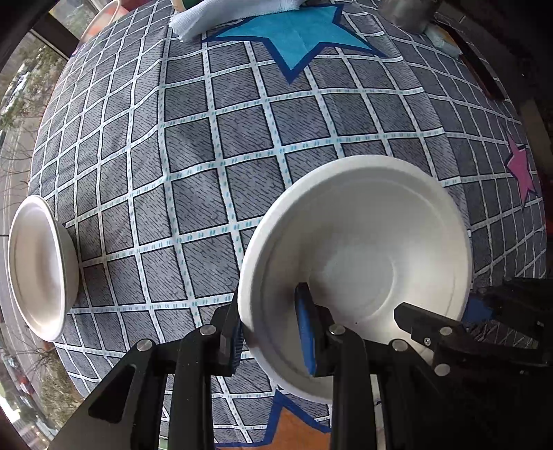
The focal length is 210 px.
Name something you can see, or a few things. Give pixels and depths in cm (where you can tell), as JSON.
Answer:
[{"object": "metal pot", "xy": [408, 13]}, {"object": "white paper bowl", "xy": [363, 249], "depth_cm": 12.2}, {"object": "pink star", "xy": [520, 170]}, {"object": "blue star", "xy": [294, 35]}, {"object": "white folded towel", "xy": [221, 17]}, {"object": "checked tablecloth", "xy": [214, 145], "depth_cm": 18.9}]

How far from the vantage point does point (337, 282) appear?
12.7 cm

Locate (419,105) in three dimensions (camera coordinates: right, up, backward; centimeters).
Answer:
(17.9, 16.0, -17.7)

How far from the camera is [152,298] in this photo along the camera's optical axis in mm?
193

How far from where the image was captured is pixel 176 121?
190mm

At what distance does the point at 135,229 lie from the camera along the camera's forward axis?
0.633ft

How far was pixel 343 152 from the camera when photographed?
0.603 ft

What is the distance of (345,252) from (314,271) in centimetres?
2.2

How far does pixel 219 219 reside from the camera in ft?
0.622

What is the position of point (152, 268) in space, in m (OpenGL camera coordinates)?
(-0.122, -0.033, -0.193)

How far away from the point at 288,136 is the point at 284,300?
0.147 m

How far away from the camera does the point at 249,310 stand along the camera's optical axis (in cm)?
9.4

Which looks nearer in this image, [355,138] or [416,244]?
[416,244]

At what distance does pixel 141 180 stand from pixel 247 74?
0.165 metres

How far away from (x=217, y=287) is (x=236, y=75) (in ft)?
0.747

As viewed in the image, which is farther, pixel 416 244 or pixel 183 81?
pixel 183 81

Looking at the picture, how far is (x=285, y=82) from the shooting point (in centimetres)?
18.7
